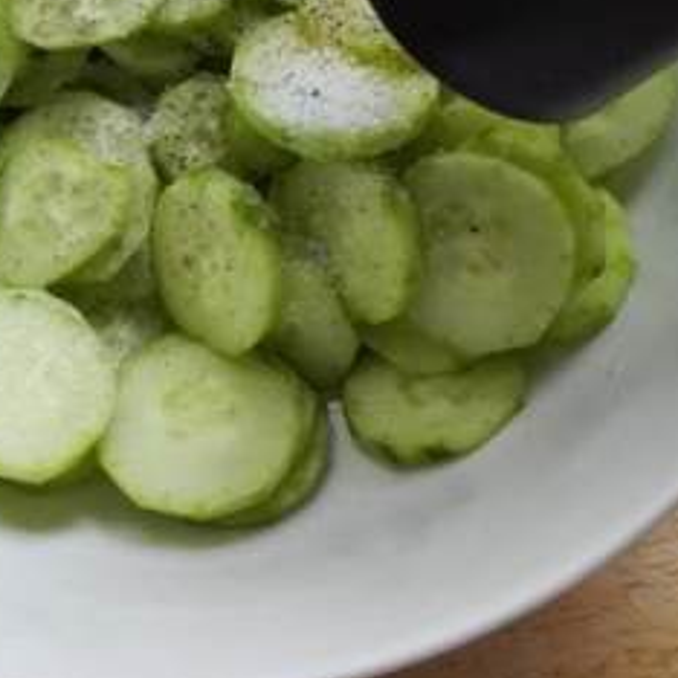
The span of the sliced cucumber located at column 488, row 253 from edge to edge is 38mm.
